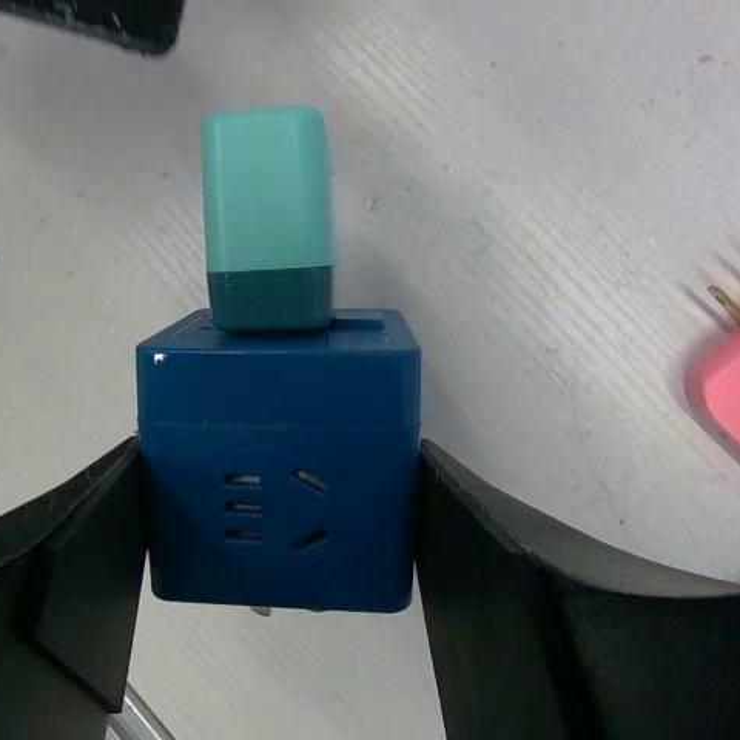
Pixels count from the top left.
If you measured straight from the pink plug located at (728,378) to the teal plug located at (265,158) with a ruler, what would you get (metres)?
0.151 m.
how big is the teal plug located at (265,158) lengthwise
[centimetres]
4.3 cm.
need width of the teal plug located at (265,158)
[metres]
0.026 m.
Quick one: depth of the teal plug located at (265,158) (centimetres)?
11.8 cm.
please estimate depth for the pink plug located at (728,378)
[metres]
0.175 m.
